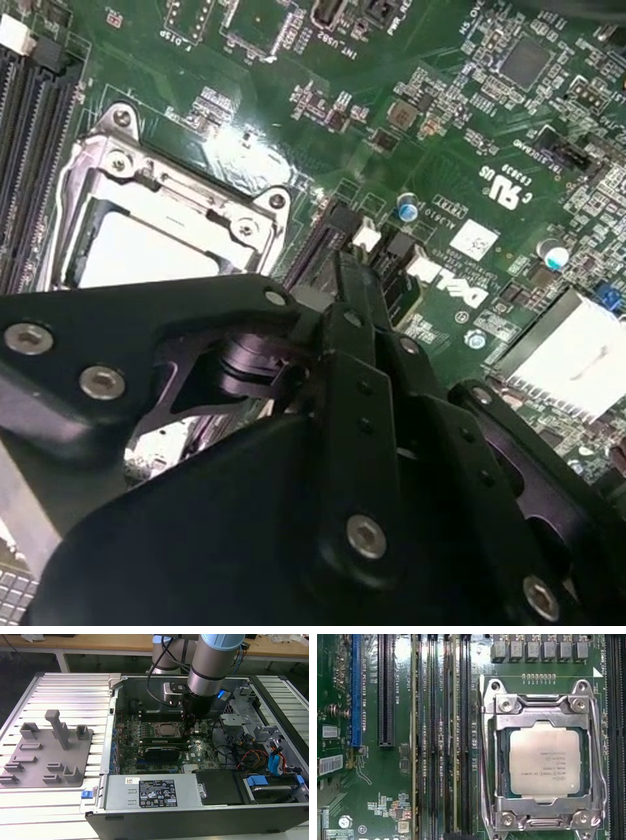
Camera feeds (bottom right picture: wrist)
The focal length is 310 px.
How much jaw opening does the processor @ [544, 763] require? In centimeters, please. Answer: roughly 4.4 centimeters
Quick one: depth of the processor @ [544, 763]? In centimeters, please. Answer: 18.7 centimeters, roughly.
